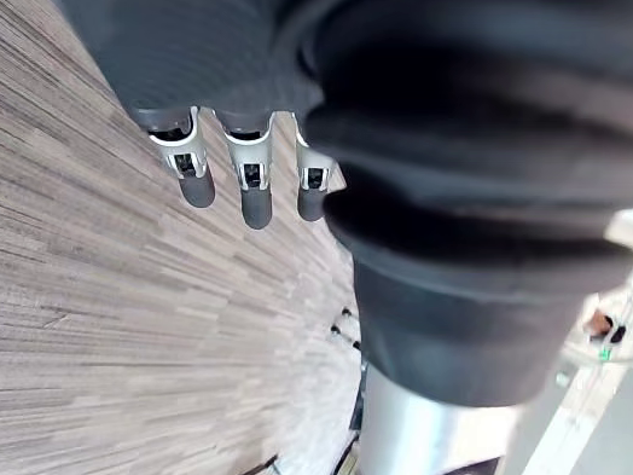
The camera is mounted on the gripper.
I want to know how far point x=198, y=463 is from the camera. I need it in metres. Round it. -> Point x=198, y=463 sits about 1.55 m away.
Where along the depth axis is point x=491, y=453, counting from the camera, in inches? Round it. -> 5 in, roughly.
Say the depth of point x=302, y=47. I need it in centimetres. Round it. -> The depth is 7 cm.
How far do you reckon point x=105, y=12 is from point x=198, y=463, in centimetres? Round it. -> I'd say 189 cm.
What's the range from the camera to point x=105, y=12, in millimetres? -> Estimated at 65 mm.
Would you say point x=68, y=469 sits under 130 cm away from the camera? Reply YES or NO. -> YES
